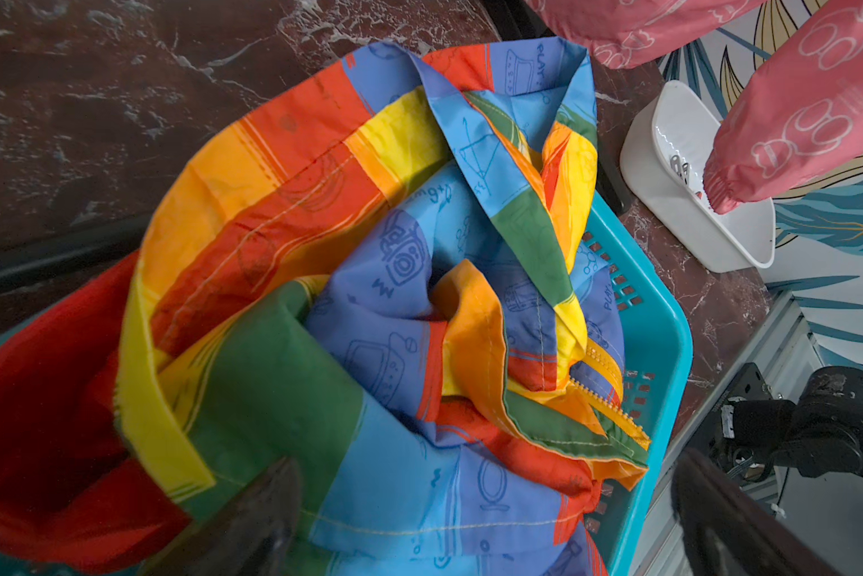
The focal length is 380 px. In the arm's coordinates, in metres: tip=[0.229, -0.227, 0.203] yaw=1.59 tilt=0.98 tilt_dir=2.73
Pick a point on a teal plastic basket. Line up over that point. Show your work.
Teal plastic basket: pixel (658, 346)
Going straight down, the gripper lands at: (333, 435)
Offset right in the image ≈ 0.215 m
Offset up in the image ≈ 0.057 m
Image right, in the arm's axes = (cos(yaw), sin(yaw)) = (cos(1.59), sin(1.59)) = (-0.019, 1.000)
Image up, in the arm's axes = (-sin(yaw), cos(yaw)) = (-1.000, -0.019)
Move = offset right * image right + offset up * image up = 0.215 * (-0.019, 1.000) + 0.057 * (-1.000, -0.019) = (-0.061, 0.214) m
Goal = tip + move = (0.229, -0.227) + (-0.061, 0.214) = (0.168, -0.013) m
Length of the move = sqrt((-0.061)^2 + 0.214^2) = 0.223 m
Lined up before the move (within 0.02 m)? 0.223 >= 0.02, so no
